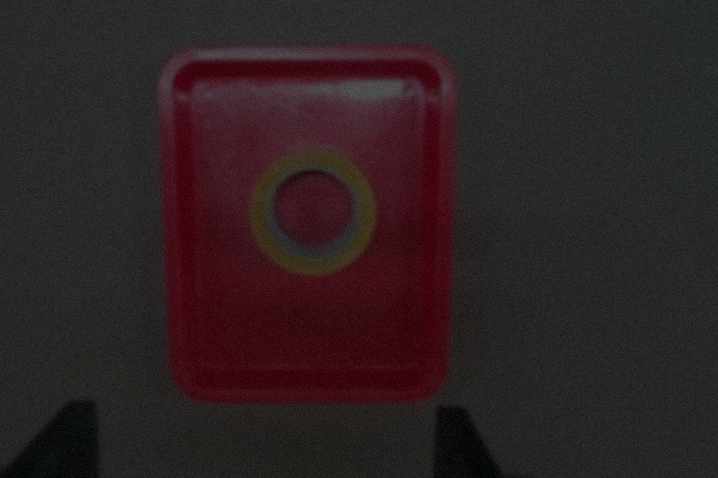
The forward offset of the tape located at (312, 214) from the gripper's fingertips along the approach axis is 0.39 m.
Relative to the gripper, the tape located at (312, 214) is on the right.
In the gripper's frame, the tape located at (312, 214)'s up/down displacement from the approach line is 0.01 m up.
